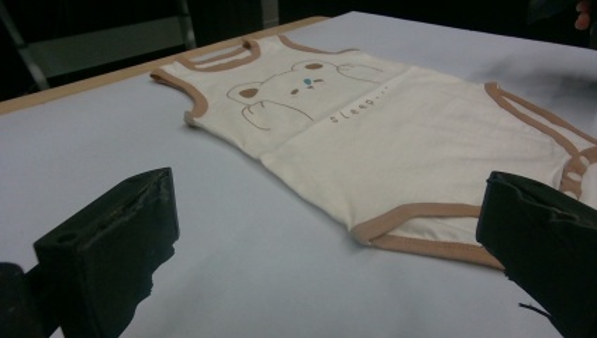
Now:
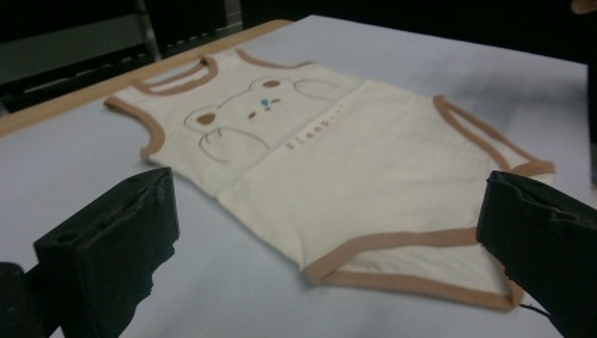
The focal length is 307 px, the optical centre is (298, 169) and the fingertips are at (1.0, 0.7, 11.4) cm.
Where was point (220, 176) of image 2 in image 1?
[263, 141]
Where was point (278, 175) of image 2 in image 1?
[322, 144]
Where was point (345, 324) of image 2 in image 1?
[398, 287]
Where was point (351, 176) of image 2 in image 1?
[399, 149]
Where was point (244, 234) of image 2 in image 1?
[288, 194]
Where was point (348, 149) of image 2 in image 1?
[395, 126]
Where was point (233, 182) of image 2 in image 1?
[276, 147]
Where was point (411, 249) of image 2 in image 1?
[469, 221]
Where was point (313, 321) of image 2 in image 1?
[362, 281]
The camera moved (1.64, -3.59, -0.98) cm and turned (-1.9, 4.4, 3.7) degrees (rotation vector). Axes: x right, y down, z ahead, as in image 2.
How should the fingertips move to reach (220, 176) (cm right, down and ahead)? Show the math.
Match in image 1: (263, 141)
Lens distortion: small
Corrected for the turn = (263, 141) rotated by (1.9, -4.4, -3.7) degrees = (237, 133)
Shift in y = 133 - 176 = -43 px
Pixels from centre = 133 - 169 = -36 px
Depth = (focal length · move down - pixels from centre · move ahead) / shift = (307 · (-3.59) - (-36) · (-0.98)) / (-43) = (-1102.13 - 35.28) / (-43) = -1137.41 / (-43) = 26.5 cm
Right of the camera = (x - centre x) · depth / focal length = (220 - 298) · 26.5 / 307 = -6.7 cm
Down from the camera = (y - centre y) · depth / focal length = (176 - 169) · 26.5 / 307 = 0.6 cm
Offset = (right, down, depth) - fingertips = (-6.7, 0.6, 26.5) - (1.0, 0.7, 11.4) = (-7.7, -0.1, 15.1) cm
Between the fingers? no
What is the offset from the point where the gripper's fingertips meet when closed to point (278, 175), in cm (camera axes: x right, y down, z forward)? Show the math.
Match in image 1: (322, 144)
Lens distortion: small
Corrected for the turn = (322, 144) rotated by (1.9, -4.4, -3.7) degrees = (296, 133)
Shift in y = 133 - 175 = -42 px
Pixels from centre = 133 - 169 = -36 px
Depth = (focal length · move down - pixels from centre · move ahead) / shift = (307 · (-3.59) - (-36) · (-0.98)) / (-42) = (-1102.13 - 35.28) / (-42) = -1137.41 / (-42) = 27.1 cm
Right of the camera = (x - centre x) · depth / focal length = (278 - 298) · 27.1 / 307 = -1.8 cm
Down from the camera = (y - centre y) · depth / focal length = (175 - 169) · 27.1 / 307 = 0.5 cm
Offset = (right, down, depth) - fingertips = (-1.8, 0.5, 27.1) - (1.0, 0.7, 11.4) = (-2.8, -0.2, 15.7) cm
Between the fingers? no
